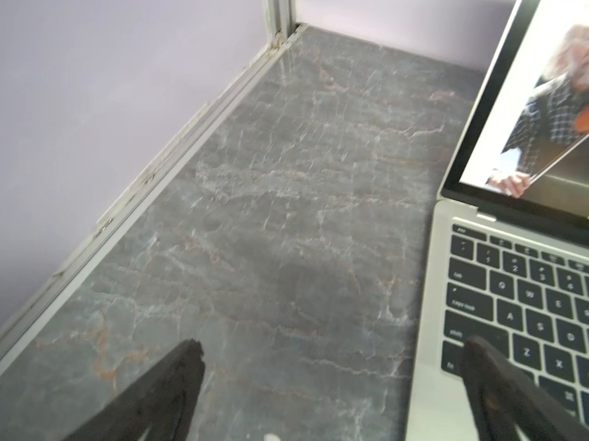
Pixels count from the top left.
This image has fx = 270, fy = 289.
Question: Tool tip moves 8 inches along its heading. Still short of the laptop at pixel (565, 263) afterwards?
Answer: Nope.

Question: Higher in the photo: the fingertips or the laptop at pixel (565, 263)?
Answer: The laptop at pixel (565, 263).

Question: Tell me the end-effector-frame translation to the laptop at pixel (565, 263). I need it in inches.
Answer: Right 7.1 inches / down 1.6 inches / forward 3.9 inches.

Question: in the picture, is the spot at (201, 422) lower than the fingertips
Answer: Yep.

